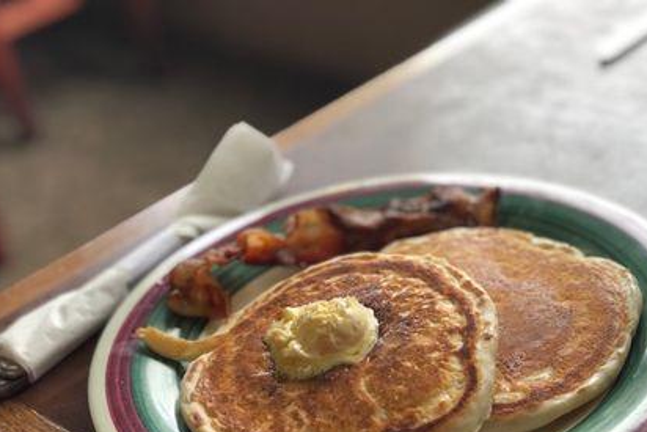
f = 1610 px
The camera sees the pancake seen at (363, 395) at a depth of 70.1 centimeters.
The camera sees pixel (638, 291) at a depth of 75.8 centimeters.
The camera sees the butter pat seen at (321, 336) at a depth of 71.3 centimeters.
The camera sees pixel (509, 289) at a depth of 76.7 centimeters.
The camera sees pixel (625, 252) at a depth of 79.6 centimeters.
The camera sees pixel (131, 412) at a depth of 73.0 centimeters.
